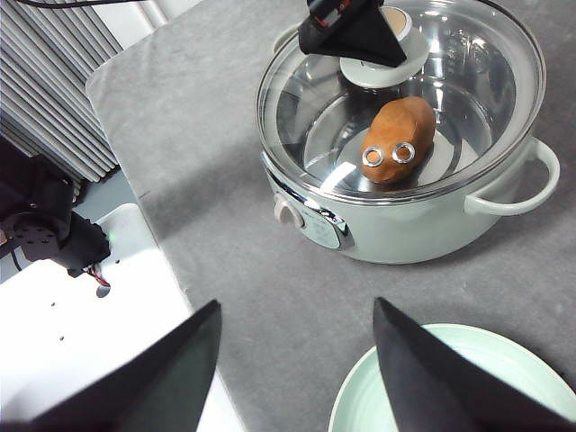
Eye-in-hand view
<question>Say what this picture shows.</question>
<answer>A pale electric pot with a clear lid and a brown potato-like object sits on a grey surface near a pale green plate, with black robot grippers in view.</answer>
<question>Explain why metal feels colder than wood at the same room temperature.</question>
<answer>Metal conducts heat away from your skin faster than wood does.</answer>
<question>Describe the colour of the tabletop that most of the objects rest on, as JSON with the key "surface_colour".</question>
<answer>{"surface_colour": "grey"}</answer>
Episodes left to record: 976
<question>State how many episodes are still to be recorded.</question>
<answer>976 episodes</answer>
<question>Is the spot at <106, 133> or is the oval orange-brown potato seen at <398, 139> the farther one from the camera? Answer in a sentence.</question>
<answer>That's the spot at <106, 133>.</answer>
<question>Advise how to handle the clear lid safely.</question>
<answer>Lift it gently by its knob</answer>
